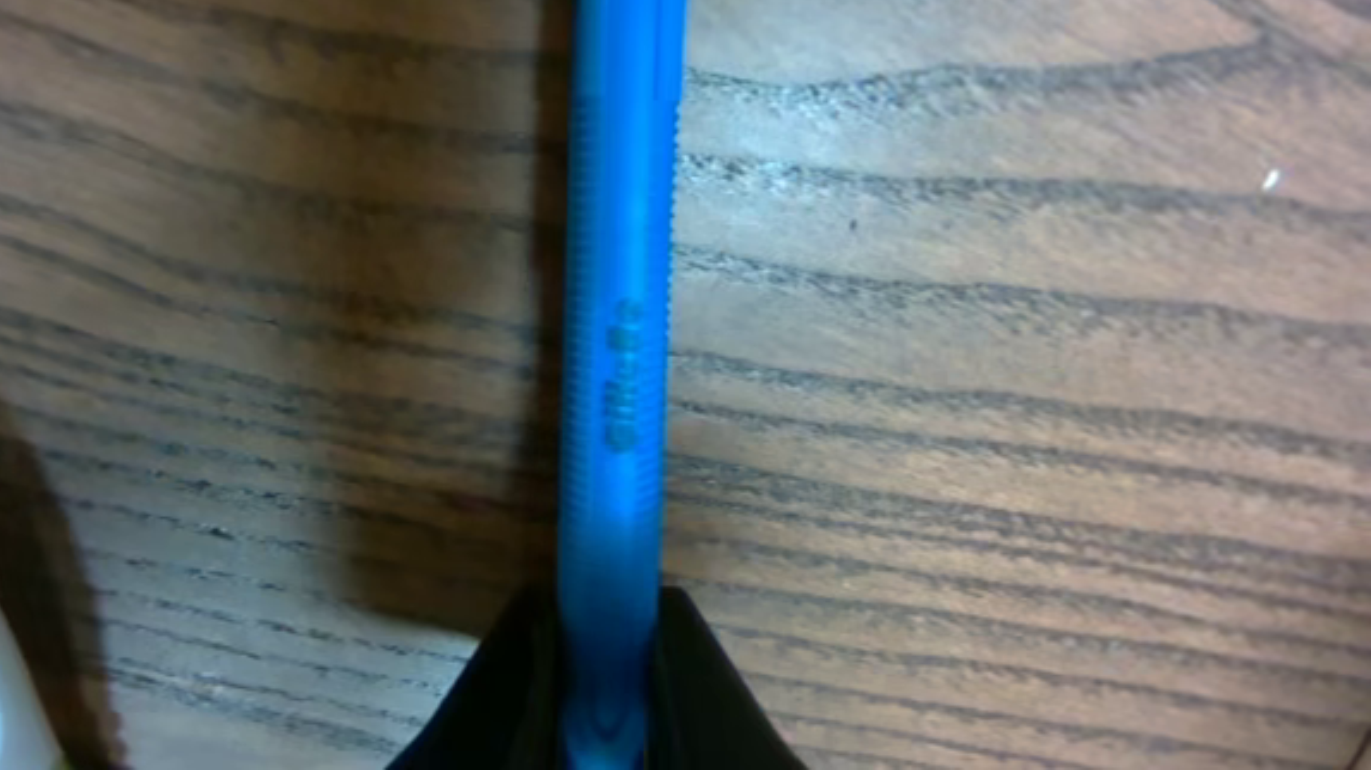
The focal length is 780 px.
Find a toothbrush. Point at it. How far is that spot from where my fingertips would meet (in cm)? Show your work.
Where the fingertips would meet: pixel (600, 617), depth ≈ 9.5 cm
Toothbrush: pixel (630, 41), depth ≈ 7.4 cm
Forward = object depth - fingertip depth = 7.4 - 9.5 = -2.1 cm
Right of the fingertips ≈ 0.3 cm
Down from the fingertips ≈ -6.2 cm
Straight-line distance = √(forward² + right² + down²) = √((-2.1)² + 0.3² + (-6.2)²) = 6.6 cm
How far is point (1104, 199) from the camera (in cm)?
9.7
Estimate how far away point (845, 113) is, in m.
0.090
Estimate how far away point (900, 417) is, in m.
0.101
